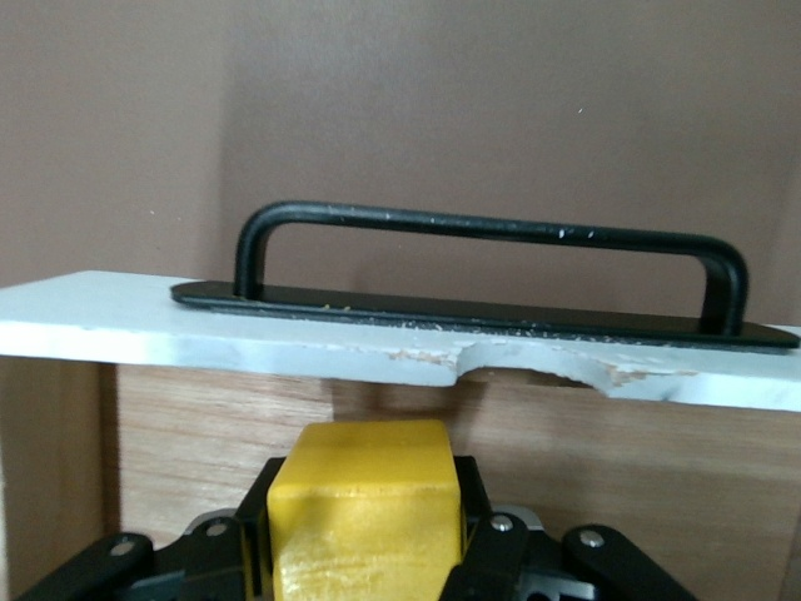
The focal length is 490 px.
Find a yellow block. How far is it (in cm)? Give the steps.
Location: (366, 507)
Opposite edges: (269, 513), (460, 510)
Span in pixels = √((460 - 269)² + (513 - 510)²) = 191 px
Real span ≈ 4.8 cm
Distance from the camera = focal length · real span / span in pixels = 490 · 4.8 / 191 = 12.3 cm
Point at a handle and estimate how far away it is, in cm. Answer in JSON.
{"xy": [727, 272], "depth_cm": 15.5}
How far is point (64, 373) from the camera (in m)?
0.170
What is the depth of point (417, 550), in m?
0.124
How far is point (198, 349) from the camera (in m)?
0.121
